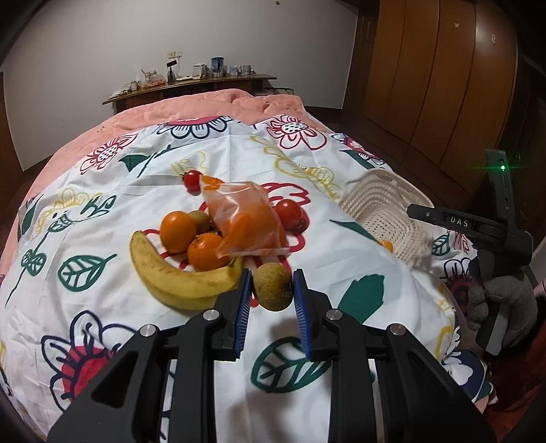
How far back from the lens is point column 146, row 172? Its depth is about 29.7 centimetres.
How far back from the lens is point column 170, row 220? Its depth is about 18.3 centimetres.
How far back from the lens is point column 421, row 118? Its depth is about 132.2 centimetres.
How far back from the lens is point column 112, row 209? Its depth is about 22.1 centimetres.
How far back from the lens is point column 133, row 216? Its depth is about 21.5 centimetres.
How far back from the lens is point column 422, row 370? Its depth is about 4.4 centimetres.
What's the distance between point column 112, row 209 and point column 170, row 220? Roughly 12.3 centimetres.
